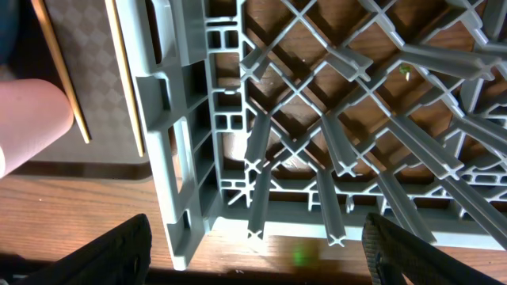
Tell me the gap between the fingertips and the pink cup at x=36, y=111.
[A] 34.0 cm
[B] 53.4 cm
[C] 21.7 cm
[C] 21.7 cm

